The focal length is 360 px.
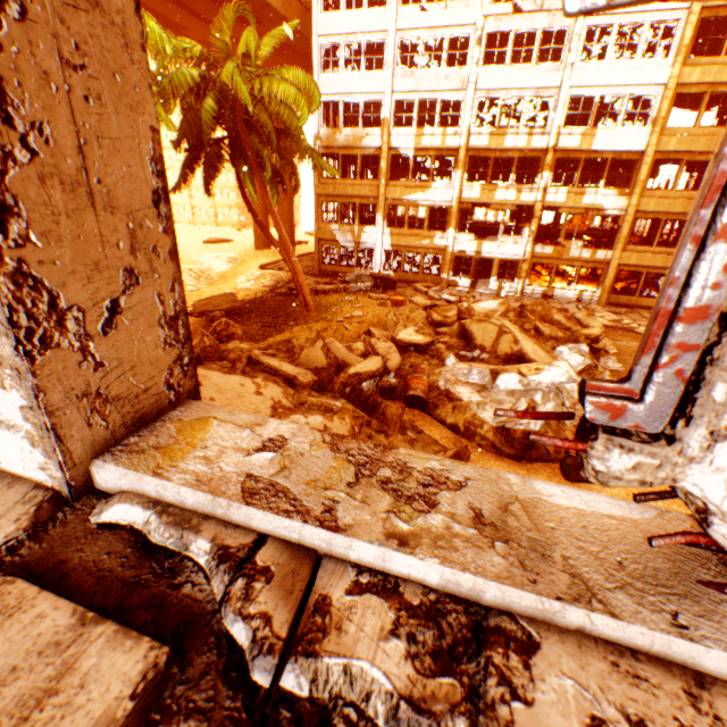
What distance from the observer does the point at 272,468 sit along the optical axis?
1.17 metres

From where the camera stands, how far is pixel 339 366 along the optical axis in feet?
29.6

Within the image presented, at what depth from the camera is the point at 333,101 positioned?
78.4ft

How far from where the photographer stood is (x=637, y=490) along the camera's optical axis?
7.18m

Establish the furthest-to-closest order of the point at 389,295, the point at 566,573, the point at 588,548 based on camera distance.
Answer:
1. the point at 389,295
2. the point at 588,548
3. the point at 566,573

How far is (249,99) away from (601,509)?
16.5 metres

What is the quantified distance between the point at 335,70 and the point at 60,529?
32730mm

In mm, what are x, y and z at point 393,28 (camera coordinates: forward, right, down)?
(21312, 1765, -19614)

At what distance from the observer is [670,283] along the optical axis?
2.31 feet

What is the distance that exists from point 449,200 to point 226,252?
2342 centimetres

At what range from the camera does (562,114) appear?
2059 centimetres

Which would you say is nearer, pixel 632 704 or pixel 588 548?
pixel 632 704

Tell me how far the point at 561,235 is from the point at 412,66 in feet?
58.1

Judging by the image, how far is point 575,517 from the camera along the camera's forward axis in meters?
1.04

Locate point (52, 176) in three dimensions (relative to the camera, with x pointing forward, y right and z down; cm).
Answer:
(94, -80, -48)

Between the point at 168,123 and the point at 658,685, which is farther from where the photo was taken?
the point at 168,123

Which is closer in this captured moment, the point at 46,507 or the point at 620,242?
the point at 46,507

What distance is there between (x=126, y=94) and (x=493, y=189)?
2579 centimetres

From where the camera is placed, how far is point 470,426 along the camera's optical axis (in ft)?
25.8

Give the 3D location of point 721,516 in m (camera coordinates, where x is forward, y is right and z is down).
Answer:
(0.75, 0.74, 0.32)

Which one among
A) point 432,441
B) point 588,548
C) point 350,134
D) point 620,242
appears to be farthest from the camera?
point 350,134

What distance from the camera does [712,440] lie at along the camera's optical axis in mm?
699

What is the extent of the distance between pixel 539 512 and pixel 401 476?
1.34 feet
